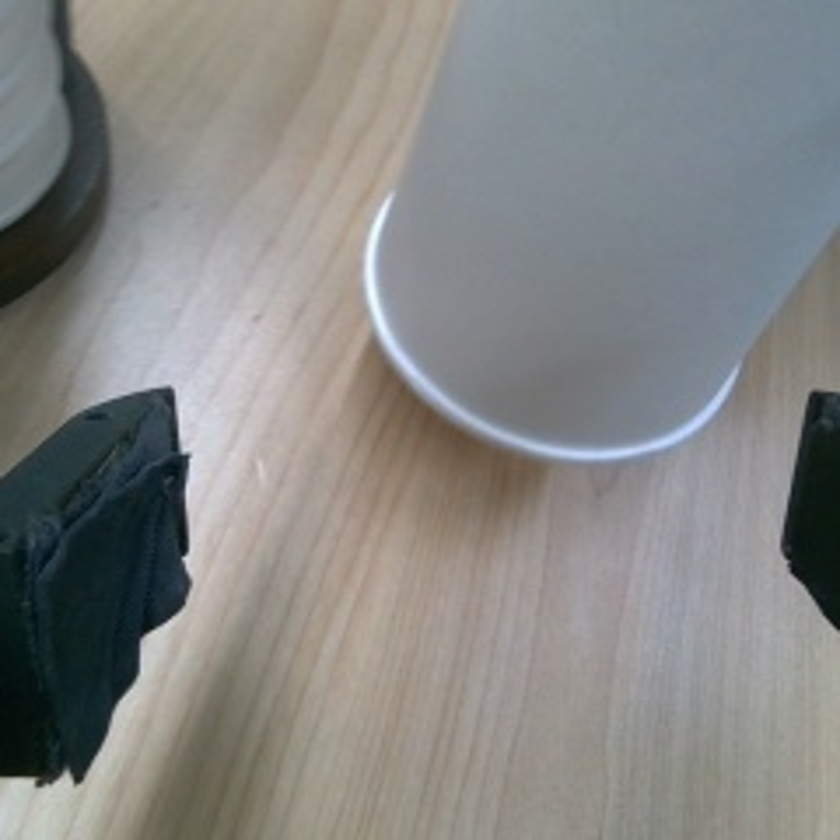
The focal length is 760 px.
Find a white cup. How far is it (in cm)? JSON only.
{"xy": [659, 138], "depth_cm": 10.6}
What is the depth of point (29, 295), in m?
0.173
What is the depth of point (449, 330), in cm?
14.7
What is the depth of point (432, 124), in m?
0.134
